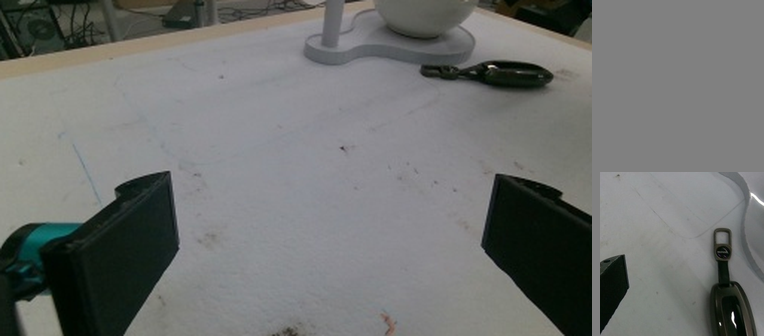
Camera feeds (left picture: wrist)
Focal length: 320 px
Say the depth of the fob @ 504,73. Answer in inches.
14.6in.

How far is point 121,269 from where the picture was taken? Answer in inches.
2.6in.

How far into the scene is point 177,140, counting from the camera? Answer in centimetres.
26.0cm.

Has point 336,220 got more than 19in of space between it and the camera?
No.

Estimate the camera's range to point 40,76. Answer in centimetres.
31.8cm.

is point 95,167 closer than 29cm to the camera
Yes.

